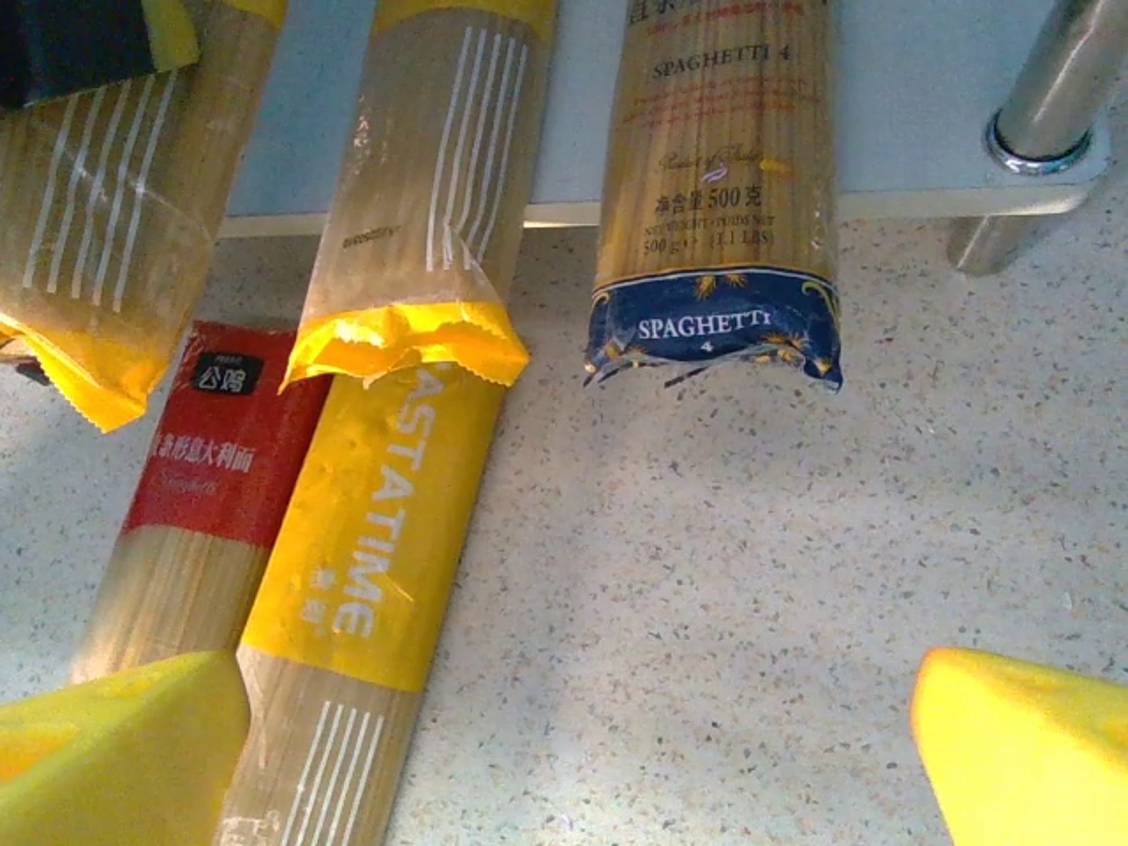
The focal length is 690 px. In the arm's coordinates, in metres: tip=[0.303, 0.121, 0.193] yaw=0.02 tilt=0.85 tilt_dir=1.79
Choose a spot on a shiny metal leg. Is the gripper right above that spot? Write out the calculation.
Shiny metal leg: pixel (1058, 89)
Where the gripper would land: (686, 690)
Error right in the image ≈ 0.125 m
Error up in the image ≈ 0.160 m
Image right, in the arm's axes = (cos(yaw), sin(yaw)) = (cos(0.02), sin(0.02)) = (1.000, 0.020)
Image up, in the arm's axes = (-sin(yaw), cos(yaw)) = (-0.020, 1.000)
Move = error right · image right + error up · image up = 0.125 · (1.000, 0.020) + 0.160 · (-0.020, 1.000) = (0.122, 0.163) m
Target = tip + move = (0.303, 0.121) + (0.122, 0.163) = (0.425, 0.284) m
Length of the move = √(0.122² + 0.163²) = 0.204 m
Lined up (within 0.02 m)? 0.204 ≥ 0.02, so no
